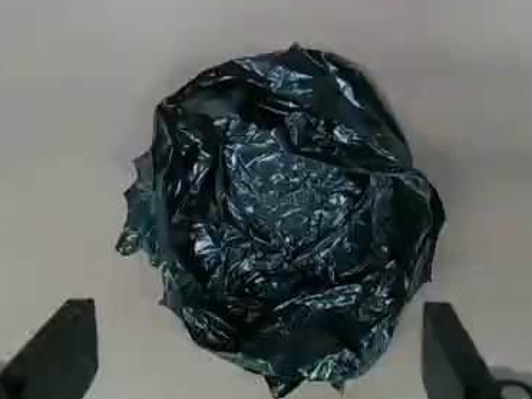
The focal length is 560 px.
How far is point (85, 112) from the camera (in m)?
0.623
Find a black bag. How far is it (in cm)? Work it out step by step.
Location: (284, 216)
Edge pixels: (181, 91), (389, 339)
Size in the image = √((389 − 181)² + (339 − 91)²) = 324 px
Physical size ≈ 35.7 cm
Distance = focal length × physical size / size in the image = 560 × 35.7 / 324 = 61.7 cm
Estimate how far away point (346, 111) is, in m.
0.535
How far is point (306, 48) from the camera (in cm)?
60.4
